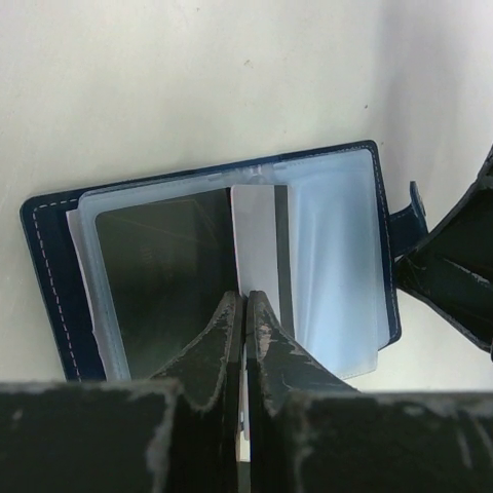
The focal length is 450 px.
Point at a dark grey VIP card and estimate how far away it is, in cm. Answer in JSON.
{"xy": [166, 245], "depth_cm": 15.0}
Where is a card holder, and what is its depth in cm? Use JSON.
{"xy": [43, 211], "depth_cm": 13.4}
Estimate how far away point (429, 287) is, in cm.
20.0
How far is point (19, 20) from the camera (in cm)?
13.1
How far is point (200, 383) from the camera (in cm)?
7.6
